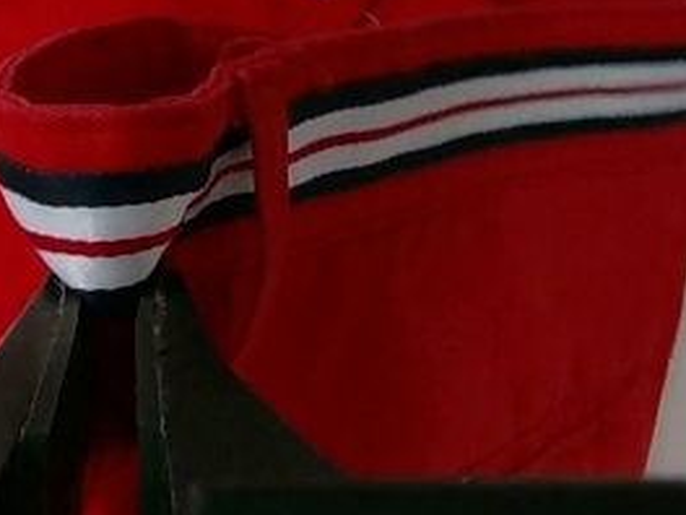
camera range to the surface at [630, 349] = 0.275 metres
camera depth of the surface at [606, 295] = 0.262 metres
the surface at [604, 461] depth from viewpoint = 0.282 metres
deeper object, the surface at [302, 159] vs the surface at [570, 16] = the surface at [570, 16]
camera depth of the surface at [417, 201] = 0.205 metres
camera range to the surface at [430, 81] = 0.192 metres
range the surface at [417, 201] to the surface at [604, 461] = 0.112 metres
